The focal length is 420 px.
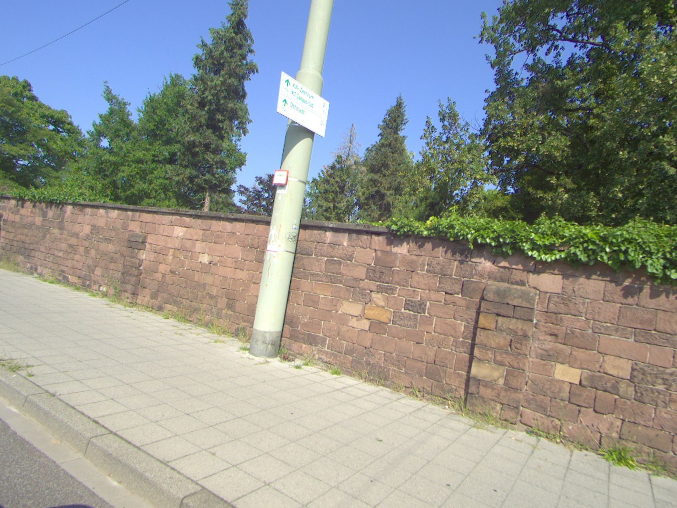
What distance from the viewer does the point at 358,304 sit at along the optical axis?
557cm

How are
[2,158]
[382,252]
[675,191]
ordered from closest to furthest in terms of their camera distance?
[382,252] < [675,191] < [2,158]

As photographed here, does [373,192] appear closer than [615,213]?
No

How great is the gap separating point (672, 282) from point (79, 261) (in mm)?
11056

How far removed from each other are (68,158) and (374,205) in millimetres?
30710

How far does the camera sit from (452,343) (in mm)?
4805

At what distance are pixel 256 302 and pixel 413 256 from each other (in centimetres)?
273

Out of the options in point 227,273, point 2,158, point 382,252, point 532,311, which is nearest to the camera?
point 532,311

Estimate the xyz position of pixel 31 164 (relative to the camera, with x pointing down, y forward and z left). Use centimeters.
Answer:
(-738, 3703, 2630)

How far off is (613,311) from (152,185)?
3673cm

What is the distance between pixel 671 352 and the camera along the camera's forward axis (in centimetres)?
368

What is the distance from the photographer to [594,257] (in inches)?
159

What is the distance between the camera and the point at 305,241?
6233mm

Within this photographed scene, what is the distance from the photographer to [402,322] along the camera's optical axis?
521 centimetres

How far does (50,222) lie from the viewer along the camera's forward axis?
11039 mm

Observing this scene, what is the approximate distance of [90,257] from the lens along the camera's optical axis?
9.71m

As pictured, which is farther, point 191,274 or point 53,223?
point 53,223

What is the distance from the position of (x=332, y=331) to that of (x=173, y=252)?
3949mm

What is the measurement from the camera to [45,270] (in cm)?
1090

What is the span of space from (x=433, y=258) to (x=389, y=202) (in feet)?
79.9

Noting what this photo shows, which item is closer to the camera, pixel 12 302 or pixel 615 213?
pixel 12 302

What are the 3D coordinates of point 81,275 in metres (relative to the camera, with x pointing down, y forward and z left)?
(0.48, 9.84, 5.92)

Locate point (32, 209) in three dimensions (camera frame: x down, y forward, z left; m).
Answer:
(-1.15, 11.70, 8.30)
